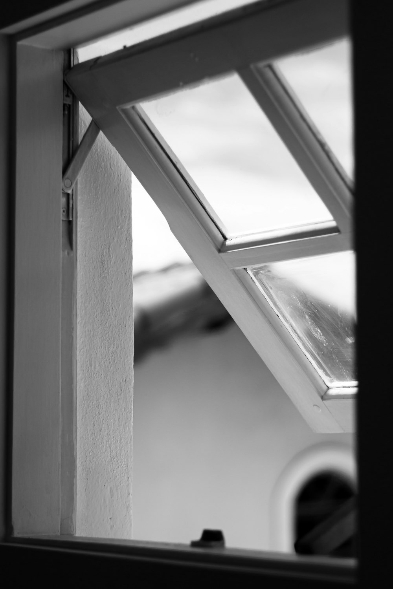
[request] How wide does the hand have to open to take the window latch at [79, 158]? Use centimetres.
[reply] 2.0 cm
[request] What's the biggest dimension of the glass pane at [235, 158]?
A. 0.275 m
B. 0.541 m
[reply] A.
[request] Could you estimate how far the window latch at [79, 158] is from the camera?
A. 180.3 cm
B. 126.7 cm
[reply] A.
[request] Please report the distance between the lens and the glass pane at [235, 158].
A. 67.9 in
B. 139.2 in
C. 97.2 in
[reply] A.
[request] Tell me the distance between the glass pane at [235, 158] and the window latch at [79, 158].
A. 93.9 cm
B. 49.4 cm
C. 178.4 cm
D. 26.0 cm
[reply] D.
